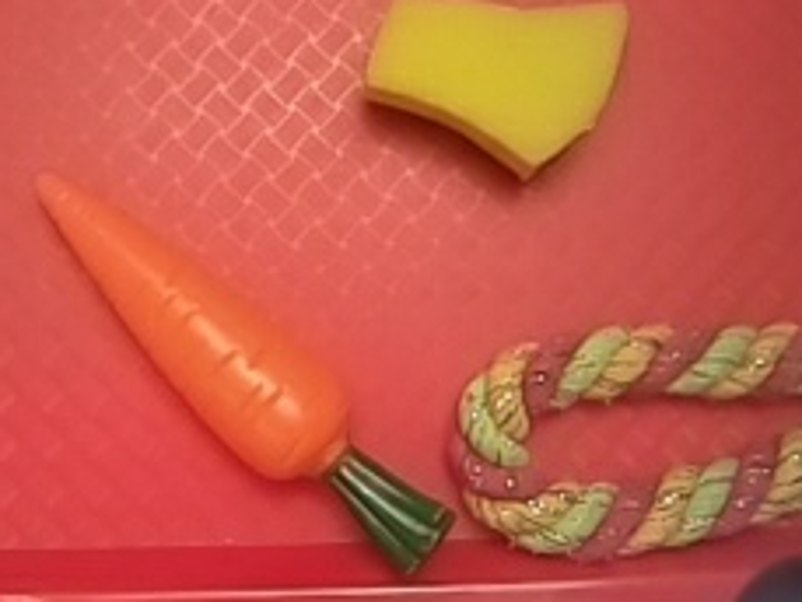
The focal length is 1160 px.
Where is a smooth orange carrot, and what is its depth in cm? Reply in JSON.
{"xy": [211, 334], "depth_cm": 27.4}
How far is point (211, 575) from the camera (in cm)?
27.9
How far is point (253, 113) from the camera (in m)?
0.30
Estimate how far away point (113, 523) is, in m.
0.29
